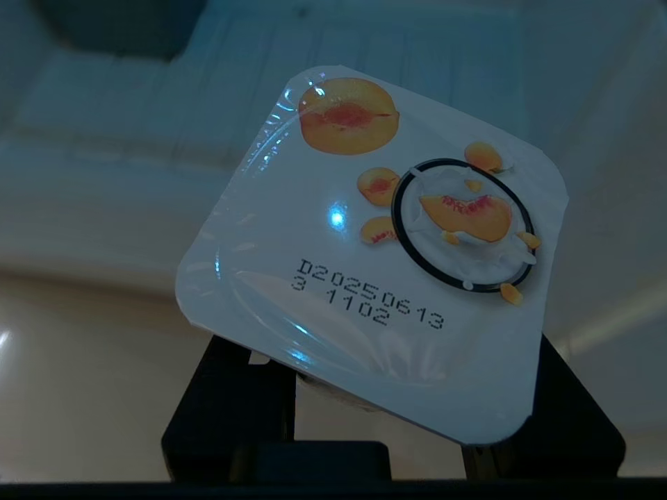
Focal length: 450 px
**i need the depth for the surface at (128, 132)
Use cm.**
Maybe 27.2 cm.

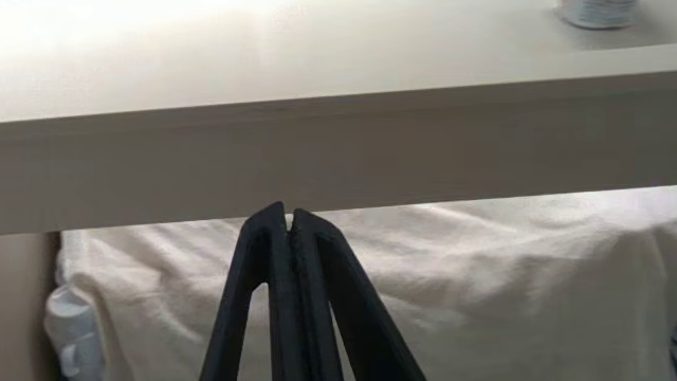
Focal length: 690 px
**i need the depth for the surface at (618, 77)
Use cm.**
Maybe 48.5 cm.

